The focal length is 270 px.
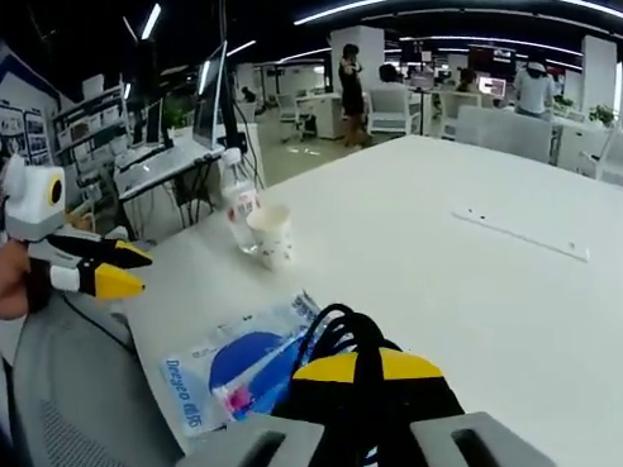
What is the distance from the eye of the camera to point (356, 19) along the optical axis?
3837 mm

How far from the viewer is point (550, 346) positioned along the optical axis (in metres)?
0.197

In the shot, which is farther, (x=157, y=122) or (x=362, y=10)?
(x=362, y=10)

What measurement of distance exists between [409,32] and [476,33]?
150.5cm

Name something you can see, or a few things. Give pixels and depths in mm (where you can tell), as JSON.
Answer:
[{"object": "cable", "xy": [342, 325]}, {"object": "packet", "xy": [228, 363], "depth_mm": 265}]

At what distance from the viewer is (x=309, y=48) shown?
14.428 feet

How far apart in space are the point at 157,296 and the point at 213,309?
12.9cm

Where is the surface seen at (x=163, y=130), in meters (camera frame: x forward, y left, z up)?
(1.196, 0.809, 0.527)

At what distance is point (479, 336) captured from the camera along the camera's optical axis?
0.246 m

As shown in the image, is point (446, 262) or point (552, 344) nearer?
point (552, 344)

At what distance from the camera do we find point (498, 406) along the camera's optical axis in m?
0.169

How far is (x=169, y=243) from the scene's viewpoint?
0.544m

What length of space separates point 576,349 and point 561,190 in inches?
22.67

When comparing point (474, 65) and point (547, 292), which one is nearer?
point (547, 292)

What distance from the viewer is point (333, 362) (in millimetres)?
96

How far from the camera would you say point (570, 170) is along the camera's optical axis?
71.08 inches

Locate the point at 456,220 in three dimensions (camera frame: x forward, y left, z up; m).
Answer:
(0.453, -0.272, 0.024)

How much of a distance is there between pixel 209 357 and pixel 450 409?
0.289 meters
